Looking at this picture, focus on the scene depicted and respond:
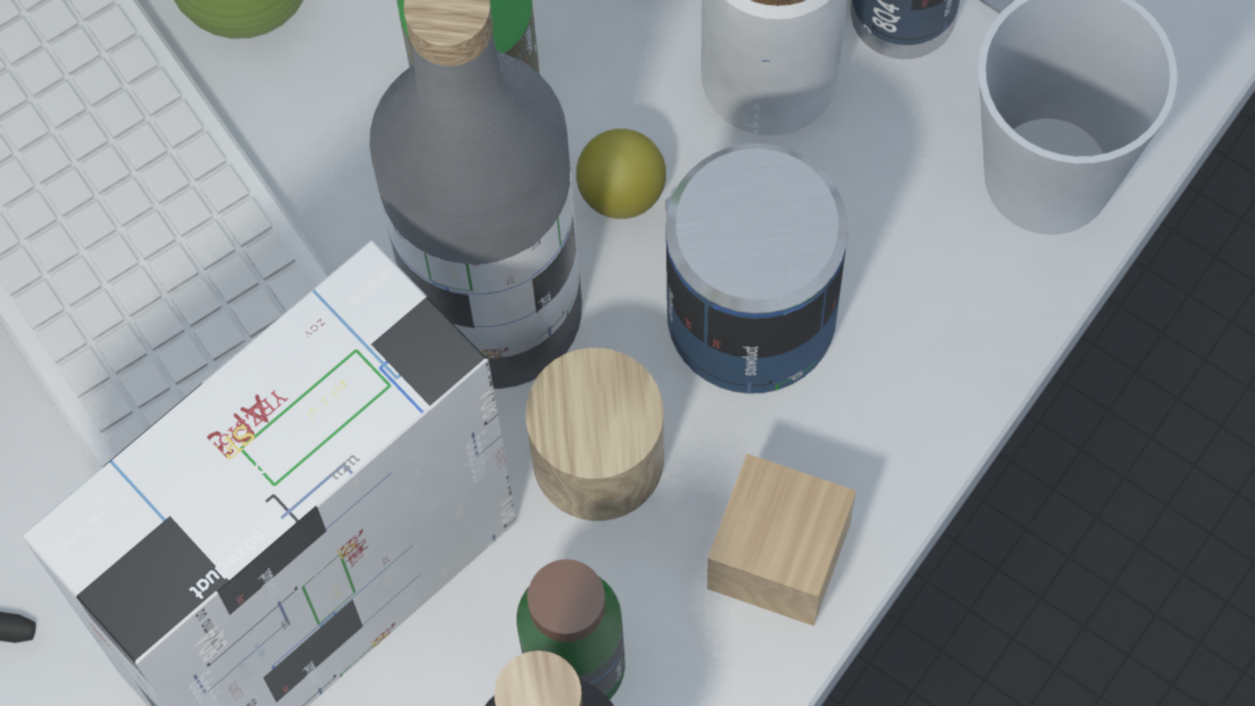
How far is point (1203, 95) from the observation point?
140.6 cm

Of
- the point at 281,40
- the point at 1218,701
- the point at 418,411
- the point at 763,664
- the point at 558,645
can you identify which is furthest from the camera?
the point at 1218,701

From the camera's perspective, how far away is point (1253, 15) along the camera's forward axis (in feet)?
4.654

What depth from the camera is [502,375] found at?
134.9 cm

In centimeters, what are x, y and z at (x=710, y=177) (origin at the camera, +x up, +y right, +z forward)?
(7.1, 3.4, 127.7)

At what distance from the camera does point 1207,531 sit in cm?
229.8

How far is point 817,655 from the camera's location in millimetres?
1323

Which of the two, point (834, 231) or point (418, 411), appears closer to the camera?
point (418, 411)

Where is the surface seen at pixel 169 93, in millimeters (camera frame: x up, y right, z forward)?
(115, -204, 1396)

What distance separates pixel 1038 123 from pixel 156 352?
0.402 meters

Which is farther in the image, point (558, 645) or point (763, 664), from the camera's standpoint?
point (763, 664)

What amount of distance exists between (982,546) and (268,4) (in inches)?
41.31

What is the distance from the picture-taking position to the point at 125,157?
138.9 centimetres

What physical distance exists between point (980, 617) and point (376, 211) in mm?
992

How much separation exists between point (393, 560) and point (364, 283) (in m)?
0.143

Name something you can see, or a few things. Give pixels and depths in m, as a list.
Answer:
- cup (1069, 106): 1.386 m
- block (780, 539): 1.290 m

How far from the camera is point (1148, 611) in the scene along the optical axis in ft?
7.476

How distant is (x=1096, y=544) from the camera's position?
2.296 meters
